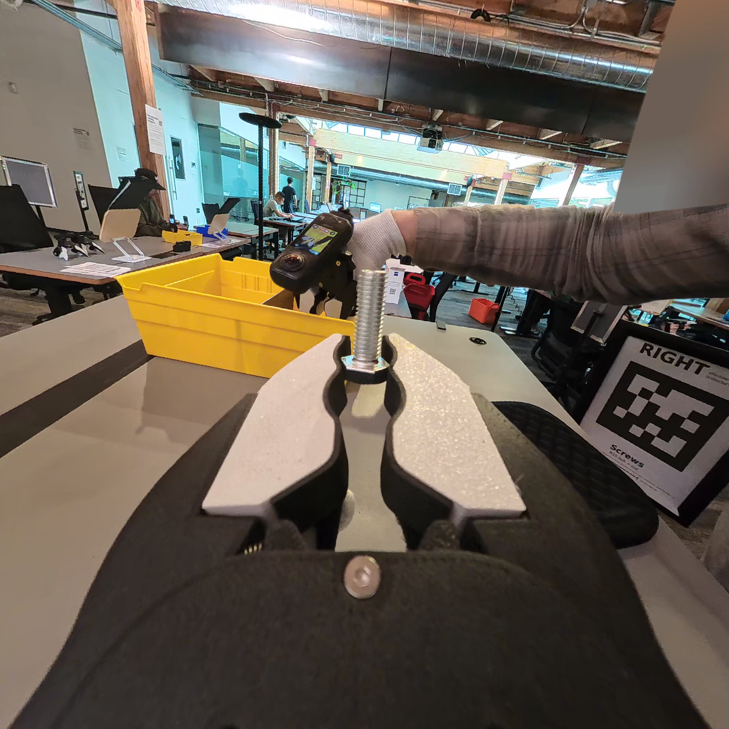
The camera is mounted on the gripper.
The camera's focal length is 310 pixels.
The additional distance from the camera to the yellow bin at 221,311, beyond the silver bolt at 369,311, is 0.244 meters.
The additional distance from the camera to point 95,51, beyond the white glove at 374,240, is 4.209 meters.
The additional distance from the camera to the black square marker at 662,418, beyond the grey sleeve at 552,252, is 0.167 meters.
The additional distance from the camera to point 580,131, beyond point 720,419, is 3.073 meters.
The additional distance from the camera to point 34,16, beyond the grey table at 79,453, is 4.011 meters.
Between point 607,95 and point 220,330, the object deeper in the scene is point 607,95.
